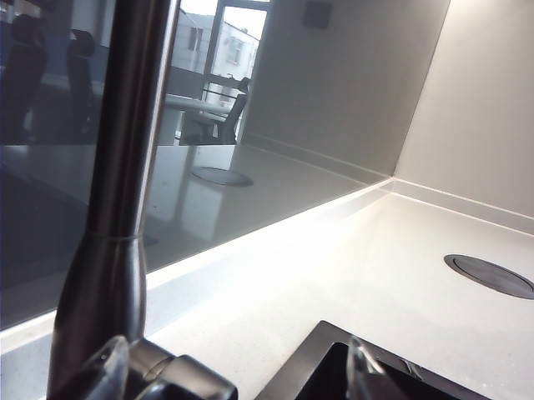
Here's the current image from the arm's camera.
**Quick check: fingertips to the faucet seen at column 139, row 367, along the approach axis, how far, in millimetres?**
50 millimetres from the fingertips.

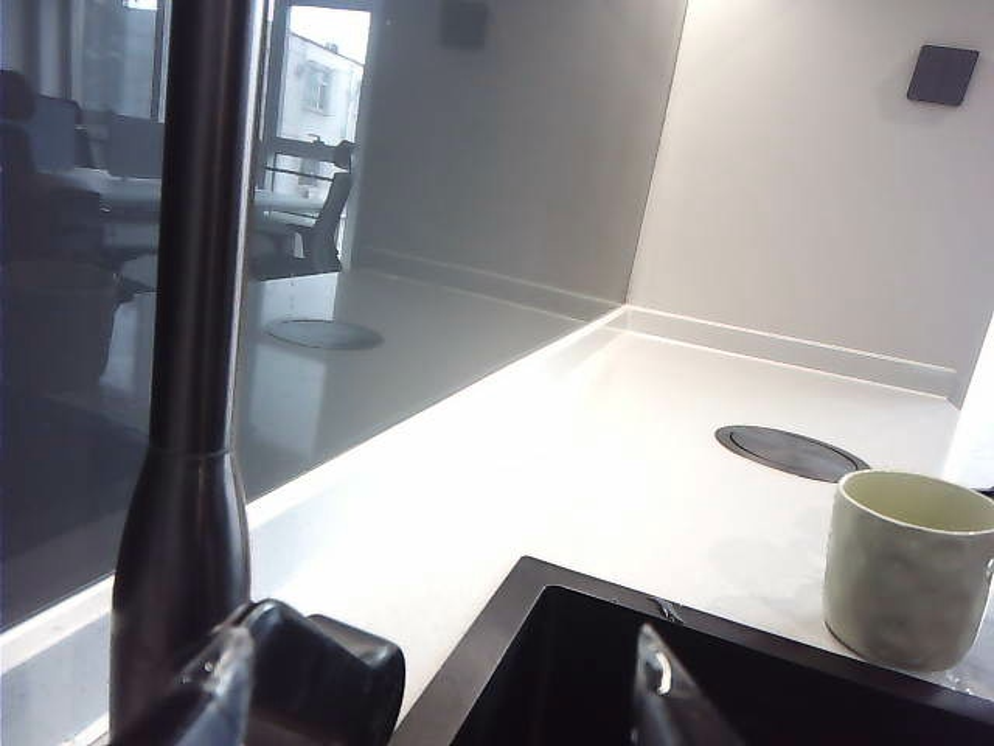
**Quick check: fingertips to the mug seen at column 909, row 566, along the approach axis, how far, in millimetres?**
234 millimetres from the fingertips.

